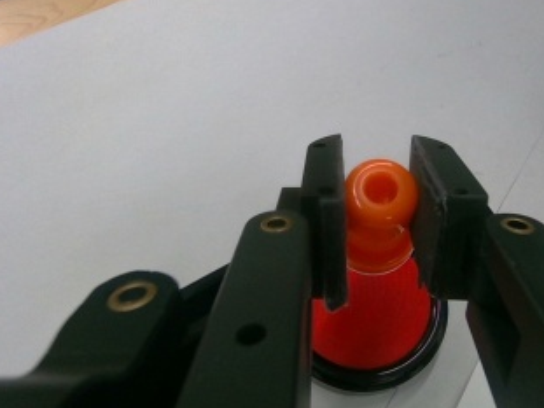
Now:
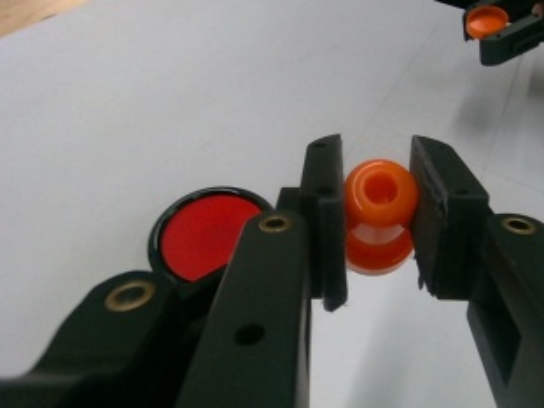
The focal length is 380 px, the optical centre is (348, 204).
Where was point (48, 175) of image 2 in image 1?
[149, 177]
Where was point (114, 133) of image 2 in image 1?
[225, 130]
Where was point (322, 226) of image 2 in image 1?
on the gripper
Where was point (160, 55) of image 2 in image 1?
[277, 36]
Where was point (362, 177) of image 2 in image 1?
moved
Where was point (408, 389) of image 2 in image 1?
out of view
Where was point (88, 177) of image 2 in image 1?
[194, 185]
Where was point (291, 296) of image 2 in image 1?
on the gripper
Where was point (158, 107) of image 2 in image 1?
[275, 101]
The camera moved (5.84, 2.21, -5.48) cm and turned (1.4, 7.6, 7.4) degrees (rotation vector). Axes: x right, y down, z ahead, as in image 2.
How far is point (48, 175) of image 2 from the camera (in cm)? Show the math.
Same point in image 1: (149, 177)
Lens distortion: small
With the camera's turn undone = (149, 177) rotated by (-1.4, -7.6, -7.4) degrees = (78, 216)
Parallax in y = 216 - 175 = 41 px
Pixels from centre = 216 - 204 = 12 px
Depth = (focal length * move down - pixels from centre * move ahead) / parallax = (380 * 2.21 - 12 * (-5.48)) / 41 = (839.8 - (-65.76)) / 41 = 905.56 / 41 = 22.1 cm
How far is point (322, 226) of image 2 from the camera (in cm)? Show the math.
Same point in image 1: it moves with the camera, so can't triangulate
Depth by eye: about 7.7 cm
